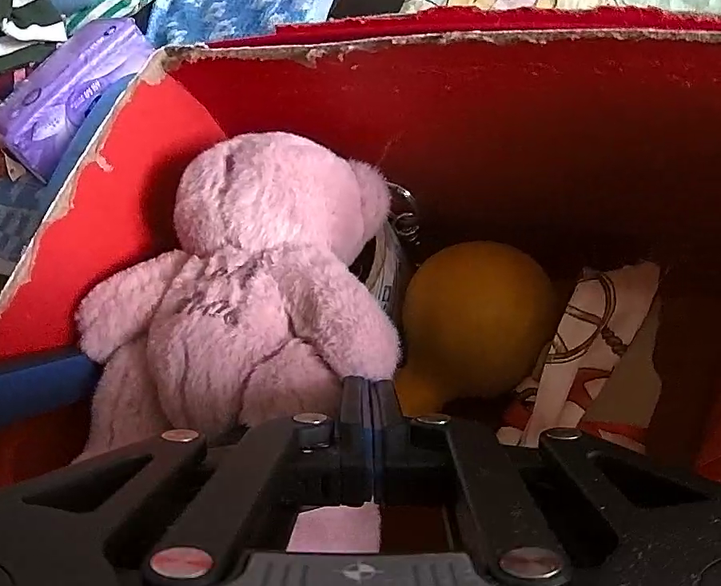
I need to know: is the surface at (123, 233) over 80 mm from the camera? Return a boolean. true
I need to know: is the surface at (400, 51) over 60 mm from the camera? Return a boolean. true
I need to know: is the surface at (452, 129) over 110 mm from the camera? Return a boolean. true
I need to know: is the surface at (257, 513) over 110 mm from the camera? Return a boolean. false
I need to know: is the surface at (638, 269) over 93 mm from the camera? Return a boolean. true
